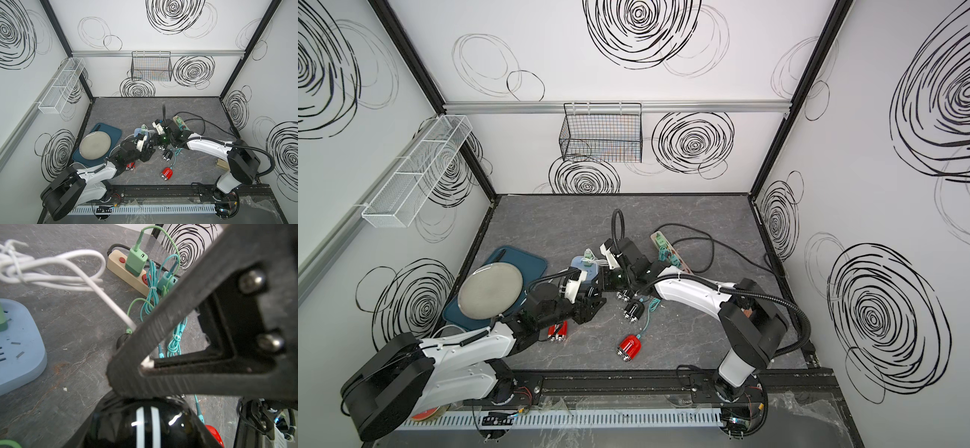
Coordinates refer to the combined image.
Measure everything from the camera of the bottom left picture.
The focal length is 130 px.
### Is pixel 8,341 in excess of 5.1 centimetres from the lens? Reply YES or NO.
YES

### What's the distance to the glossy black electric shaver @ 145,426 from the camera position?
Roughly 5.5 centimetres from the viewpoint.

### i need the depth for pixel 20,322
Roughly 13.7 centimetres.

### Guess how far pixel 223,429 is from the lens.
Maybe 24.9 centimetres.

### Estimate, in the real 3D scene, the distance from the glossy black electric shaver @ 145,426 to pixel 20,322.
Roughly 17.7 centimetres.

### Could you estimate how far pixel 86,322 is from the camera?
The camera is 21.4 centimetres from pixel 86,322.

